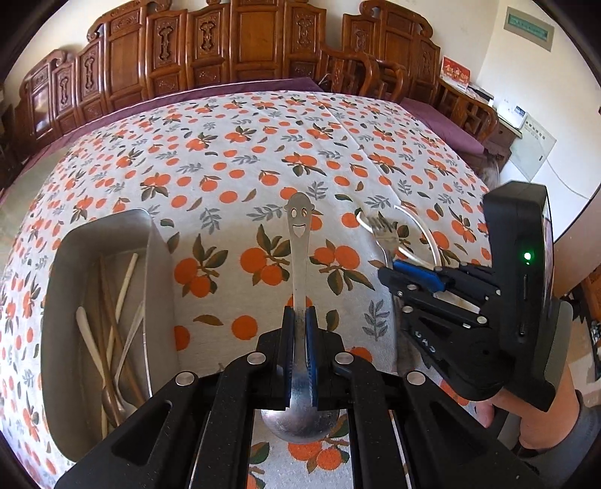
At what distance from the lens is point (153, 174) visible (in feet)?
0.883

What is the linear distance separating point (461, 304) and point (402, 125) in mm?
460

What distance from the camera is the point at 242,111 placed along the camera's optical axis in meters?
0.402

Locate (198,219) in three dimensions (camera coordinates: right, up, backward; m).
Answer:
(-0.110, 0.040, -0.232)

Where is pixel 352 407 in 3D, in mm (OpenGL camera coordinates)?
(17, -51, -64)

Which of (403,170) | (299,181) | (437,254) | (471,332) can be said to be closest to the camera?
(471,332)

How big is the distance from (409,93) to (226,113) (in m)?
1.298

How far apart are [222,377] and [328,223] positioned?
0.659ft

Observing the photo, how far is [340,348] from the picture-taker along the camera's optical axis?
8.9 centimetres

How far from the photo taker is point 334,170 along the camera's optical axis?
303 millimetres

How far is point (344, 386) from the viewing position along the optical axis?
70 millimetres

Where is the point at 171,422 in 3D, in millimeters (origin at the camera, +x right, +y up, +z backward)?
(-37, -48, -46)

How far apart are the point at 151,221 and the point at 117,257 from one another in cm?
8.4

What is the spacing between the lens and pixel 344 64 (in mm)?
678

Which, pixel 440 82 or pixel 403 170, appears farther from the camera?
pixel 440 82

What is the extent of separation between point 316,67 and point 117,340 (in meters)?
1.330

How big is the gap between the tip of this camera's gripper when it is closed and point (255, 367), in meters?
0.058

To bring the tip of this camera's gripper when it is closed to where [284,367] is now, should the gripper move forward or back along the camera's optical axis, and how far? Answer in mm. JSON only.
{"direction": "back", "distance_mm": 53}

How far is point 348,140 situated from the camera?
362 mm

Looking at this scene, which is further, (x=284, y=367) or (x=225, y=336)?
(x=225, y=336)

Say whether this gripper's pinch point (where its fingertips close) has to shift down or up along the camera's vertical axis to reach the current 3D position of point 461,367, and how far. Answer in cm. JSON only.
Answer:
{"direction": "down", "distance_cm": 2.2}

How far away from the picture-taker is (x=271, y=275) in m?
0.204

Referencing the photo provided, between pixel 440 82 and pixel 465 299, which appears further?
pixel 440 82

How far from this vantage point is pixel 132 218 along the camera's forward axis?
0.545 feet

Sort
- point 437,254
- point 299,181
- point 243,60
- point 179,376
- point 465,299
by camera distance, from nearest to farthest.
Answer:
point 179,376 → point 465,299 → point 437,254 → point 299,181 → point 243,60

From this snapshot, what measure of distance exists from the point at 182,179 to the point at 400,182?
30.9 centimetres

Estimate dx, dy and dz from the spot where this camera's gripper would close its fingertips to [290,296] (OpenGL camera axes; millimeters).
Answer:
(-8, 0, -65)
